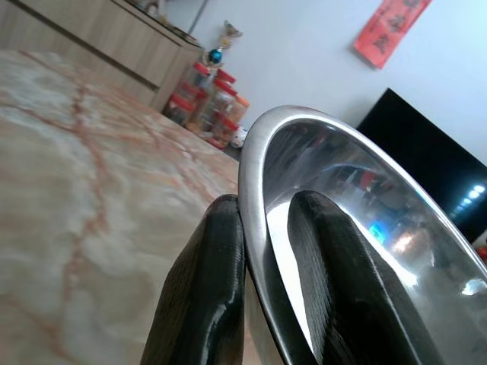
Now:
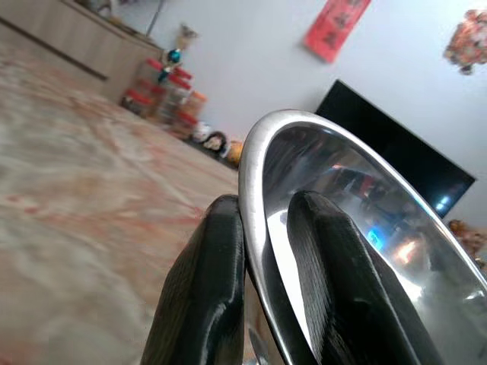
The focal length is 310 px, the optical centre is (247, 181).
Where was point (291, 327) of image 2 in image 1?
on the gripper
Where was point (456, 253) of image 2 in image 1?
moved
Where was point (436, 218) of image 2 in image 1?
moved
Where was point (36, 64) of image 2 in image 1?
[101, 83]
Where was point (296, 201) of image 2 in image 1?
on the gripper
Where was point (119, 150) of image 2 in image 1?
hidden
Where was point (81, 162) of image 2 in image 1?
hidden
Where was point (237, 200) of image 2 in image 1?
on the gripper
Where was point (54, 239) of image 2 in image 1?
out of view
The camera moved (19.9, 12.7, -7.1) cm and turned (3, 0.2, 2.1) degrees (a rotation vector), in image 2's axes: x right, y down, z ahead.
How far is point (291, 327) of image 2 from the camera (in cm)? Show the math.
Same point in image 1: it moves with the camera, so can't triangulate
Depth by eye: about 6.6 cm
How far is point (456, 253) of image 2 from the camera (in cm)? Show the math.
Same point in image 1: it moved, so can't triangulate
Depth by eye: about 17.8 cm
